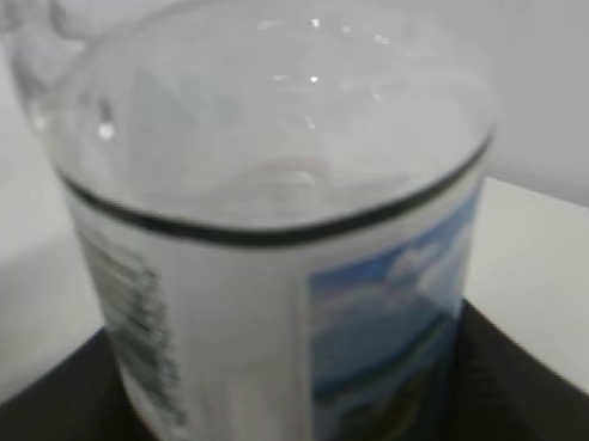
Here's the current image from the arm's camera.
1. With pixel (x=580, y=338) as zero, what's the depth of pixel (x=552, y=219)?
Depth difference is 0.09m.
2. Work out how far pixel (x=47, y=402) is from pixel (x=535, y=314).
It's about 0.27m.
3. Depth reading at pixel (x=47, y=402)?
It's roughly 0.08m from the lens.
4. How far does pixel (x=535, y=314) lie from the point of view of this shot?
About 0.30m from the camera.
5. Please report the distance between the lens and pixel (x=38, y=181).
I'd estimate 0.45m.
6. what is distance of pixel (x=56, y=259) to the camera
0.36m.
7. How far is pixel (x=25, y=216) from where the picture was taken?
Close to 0.40m.
